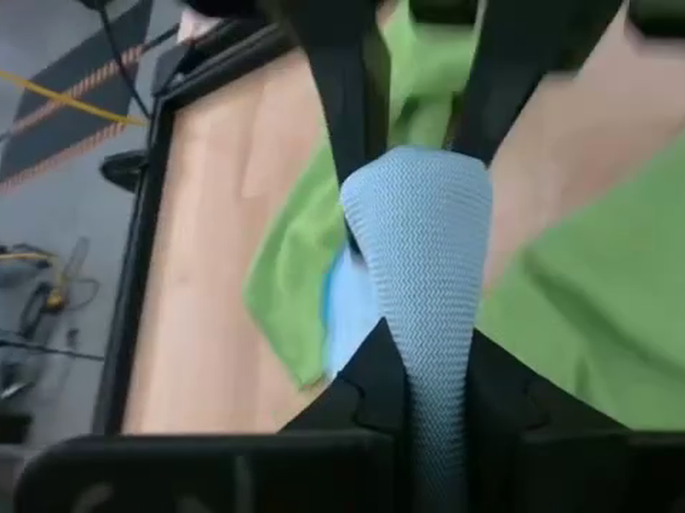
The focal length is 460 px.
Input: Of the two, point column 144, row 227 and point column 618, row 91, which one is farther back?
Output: point column 144, row 227
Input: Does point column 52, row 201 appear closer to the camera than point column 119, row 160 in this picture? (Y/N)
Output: N
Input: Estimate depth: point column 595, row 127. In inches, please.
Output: 10.6
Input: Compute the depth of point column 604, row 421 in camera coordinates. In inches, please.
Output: 2.3
